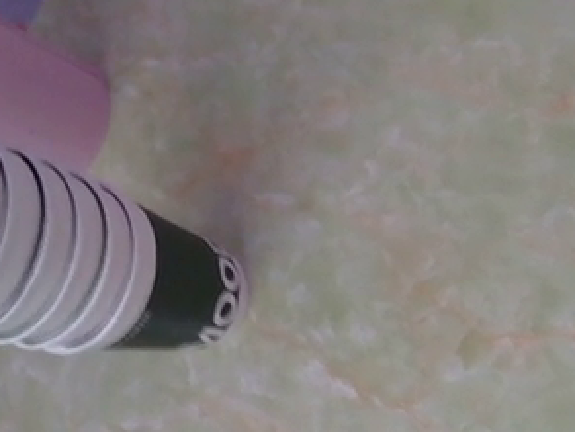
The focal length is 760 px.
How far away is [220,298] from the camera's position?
1.417 ft

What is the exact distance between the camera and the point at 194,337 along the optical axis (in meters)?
0.431

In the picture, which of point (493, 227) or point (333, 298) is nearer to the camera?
point (493, 227)

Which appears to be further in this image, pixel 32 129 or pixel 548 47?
pixel 32 129

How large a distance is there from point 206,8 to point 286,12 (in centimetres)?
6.9

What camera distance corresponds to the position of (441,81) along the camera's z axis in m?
0.426

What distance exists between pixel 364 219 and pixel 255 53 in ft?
0.480

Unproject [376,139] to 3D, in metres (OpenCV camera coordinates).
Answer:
(0.052, -0.044, 0.439)

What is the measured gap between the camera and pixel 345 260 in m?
0.430

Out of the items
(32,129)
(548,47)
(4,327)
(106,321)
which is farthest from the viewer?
(32,129)

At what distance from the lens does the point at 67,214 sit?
1.114 ft

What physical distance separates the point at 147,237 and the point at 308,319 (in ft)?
0.355

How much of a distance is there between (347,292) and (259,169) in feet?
0.341

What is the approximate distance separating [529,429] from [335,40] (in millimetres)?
257

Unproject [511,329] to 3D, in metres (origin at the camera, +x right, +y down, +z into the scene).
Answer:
(0.111, 0.056, 0.369)

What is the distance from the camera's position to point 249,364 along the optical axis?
17.63 inches

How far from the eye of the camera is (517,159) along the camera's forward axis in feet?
1.280

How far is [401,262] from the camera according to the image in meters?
0.411

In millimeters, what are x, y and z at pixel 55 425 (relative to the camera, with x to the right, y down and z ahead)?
(-155, 141, 520)

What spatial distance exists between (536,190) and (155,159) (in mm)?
264

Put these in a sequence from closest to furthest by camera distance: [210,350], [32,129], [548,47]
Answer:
[548,47]
[210,350]
[32,129]

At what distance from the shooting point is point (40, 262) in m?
0.326

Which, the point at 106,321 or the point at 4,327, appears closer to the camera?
the point at 4,327
